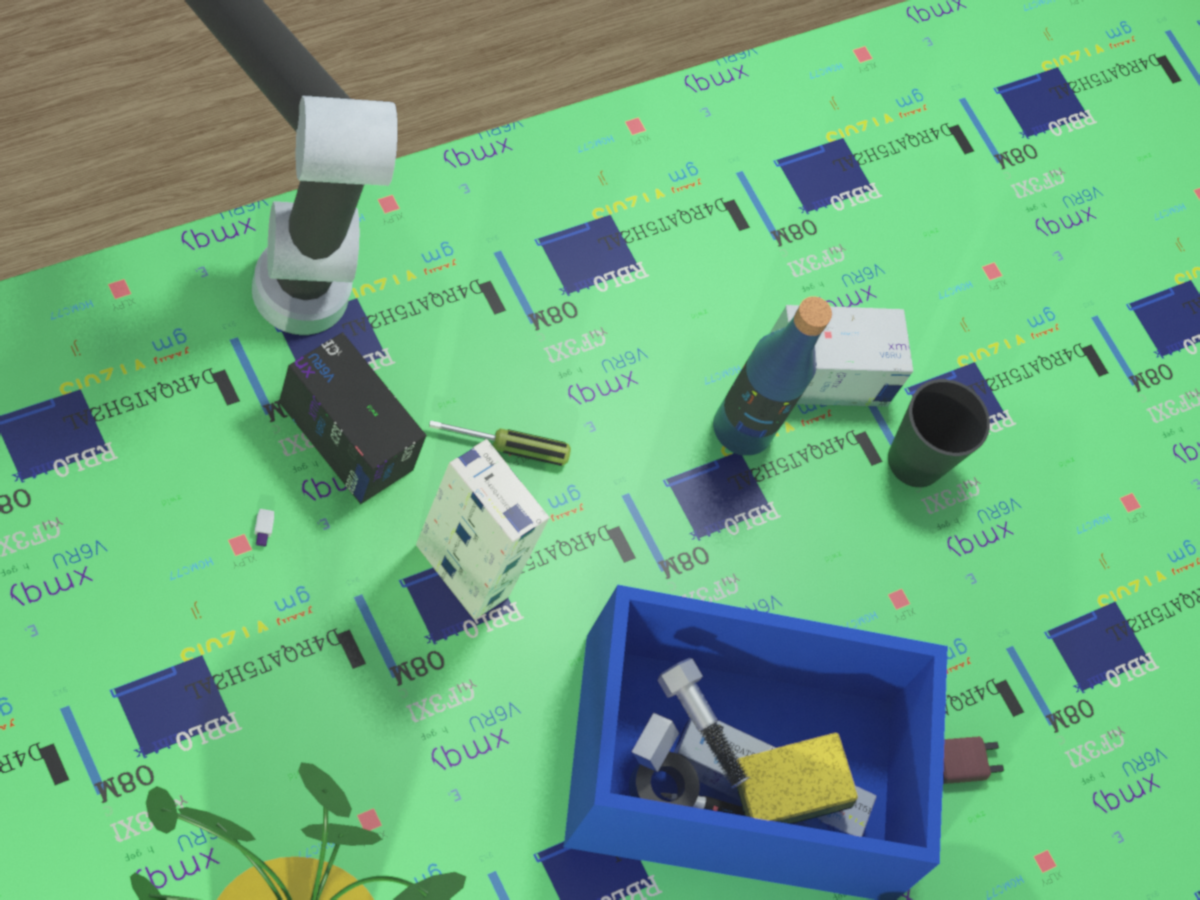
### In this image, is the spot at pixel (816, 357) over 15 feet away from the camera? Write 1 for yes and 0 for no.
0

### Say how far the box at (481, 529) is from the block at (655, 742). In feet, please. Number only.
0.8

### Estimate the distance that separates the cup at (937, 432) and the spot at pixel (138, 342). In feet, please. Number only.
2.5

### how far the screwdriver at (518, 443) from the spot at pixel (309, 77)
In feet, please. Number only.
1.3

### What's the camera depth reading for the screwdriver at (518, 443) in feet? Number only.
7.6

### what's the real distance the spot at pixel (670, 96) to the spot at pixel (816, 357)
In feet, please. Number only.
1.2

